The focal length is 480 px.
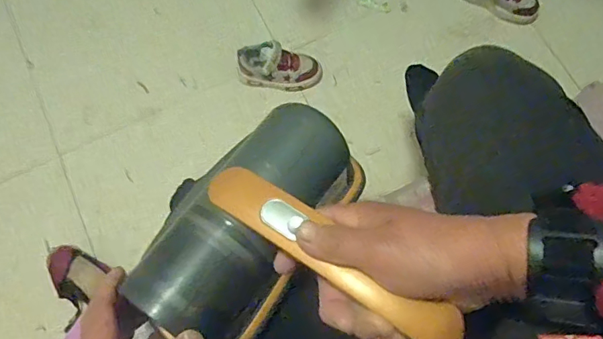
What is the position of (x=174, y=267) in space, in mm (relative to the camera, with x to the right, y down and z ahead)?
(-80, 62, 302)

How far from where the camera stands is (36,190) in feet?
3.692

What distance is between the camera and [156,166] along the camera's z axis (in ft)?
3.796

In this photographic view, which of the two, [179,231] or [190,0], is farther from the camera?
[190,0]

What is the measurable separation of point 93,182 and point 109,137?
0.114 meters

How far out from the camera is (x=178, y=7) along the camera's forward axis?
4.249 ft

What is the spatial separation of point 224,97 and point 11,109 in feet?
1.772

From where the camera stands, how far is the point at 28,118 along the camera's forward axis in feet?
3.979

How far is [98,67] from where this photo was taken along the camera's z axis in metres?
1.243

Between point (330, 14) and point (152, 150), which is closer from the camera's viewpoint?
point (152, 150)

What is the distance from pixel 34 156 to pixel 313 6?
809mm

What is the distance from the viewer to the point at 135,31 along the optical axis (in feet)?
4.160

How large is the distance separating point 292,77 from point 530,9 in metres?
0.630

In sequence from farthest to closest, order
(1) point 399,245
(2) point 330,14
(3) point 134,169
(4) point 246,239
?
(2) point 330,14
(3) point 134,169
(4) point 246,239
(1) point 399,245

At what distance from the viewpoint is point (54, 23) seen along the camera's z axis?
1.273 m

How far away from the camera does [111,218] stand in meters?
1.130

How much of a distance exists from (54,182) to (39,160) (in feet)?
0.311

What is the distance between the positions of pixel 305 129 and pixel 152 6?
1105 mm

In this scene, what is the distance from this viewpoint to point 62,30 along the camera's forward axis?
4.170 ft

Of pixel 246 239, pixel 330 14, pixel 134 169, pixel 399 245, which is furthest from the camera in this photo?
pixel 330 14

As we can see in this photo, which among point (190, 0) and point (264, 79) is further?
point (190, 0)

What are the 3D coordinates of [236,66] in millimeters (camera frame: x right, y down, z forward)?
(-168, -269, 1250)

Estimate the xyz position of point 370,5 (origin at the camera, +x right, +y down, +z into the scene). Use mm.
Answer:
(183, -436, 1280)
